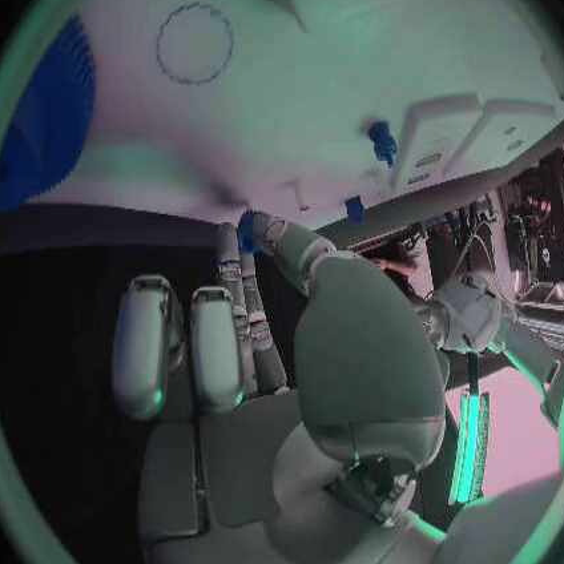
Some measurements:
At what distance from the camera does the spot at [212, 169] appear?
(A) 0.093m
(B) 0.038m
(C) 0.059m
A
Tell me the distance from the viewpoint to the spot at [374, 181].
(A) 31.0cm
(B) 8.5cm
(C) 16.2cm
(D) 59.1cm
C
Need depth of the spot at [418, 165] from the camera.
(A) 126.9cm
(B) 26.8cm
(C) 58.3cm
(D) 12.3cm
D
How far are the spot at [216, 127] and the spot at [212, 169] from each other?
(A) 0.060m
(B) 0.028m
B
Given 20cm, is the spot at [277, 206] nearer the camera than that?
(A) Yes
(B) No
A
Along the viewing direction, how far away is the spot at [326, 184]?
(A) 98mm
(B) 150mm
B
